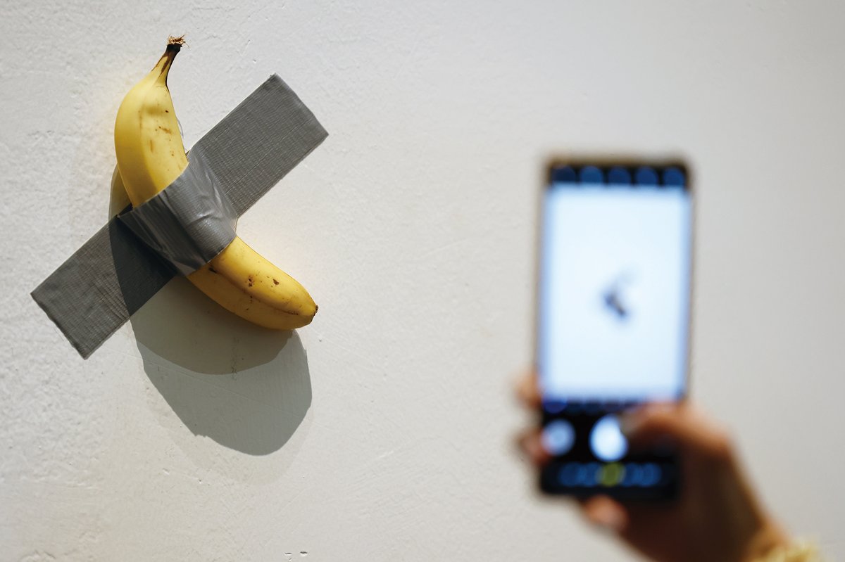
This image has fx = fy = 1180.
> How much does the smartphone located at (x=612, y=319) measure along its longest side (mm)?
About 179mm
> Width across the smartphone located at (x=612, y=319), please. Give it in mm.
About 81mm
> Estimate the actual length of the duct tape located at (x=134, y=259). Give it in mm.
About 186mm
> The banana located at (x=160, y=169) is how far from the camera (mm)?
About 626mm
